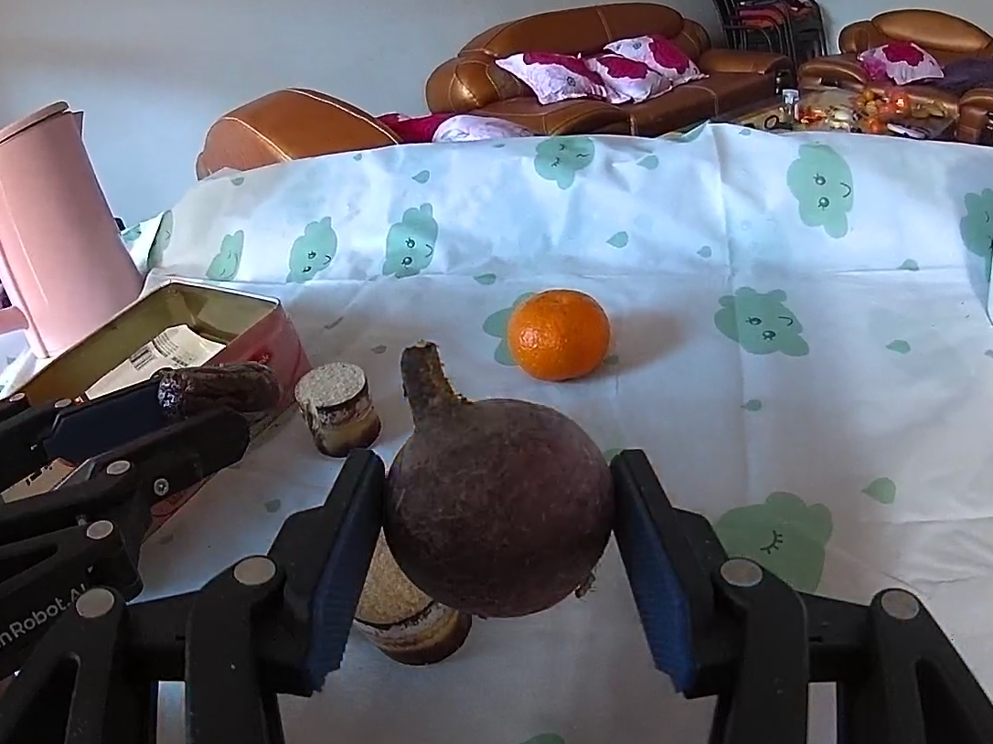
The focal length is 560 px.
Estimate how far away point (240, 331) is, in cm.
32.7
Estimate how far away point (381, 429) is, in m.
0.250
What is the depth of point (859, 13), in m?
2.894
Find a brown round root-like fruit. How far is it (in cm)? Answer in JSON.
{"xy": [498, 494], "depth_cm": 9.5}
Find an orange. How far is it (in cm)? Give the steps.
Position in the image: (555, 329)
Opposite edges: (507, 334), (610, 334)
Apparent span = 610 − 507 = 103 px
Actual span ≈ 4.7 cm
Distance = focal length × actual span ÷ apparent span = 560 × 4.7 ÷ 103 = 25.6 cm
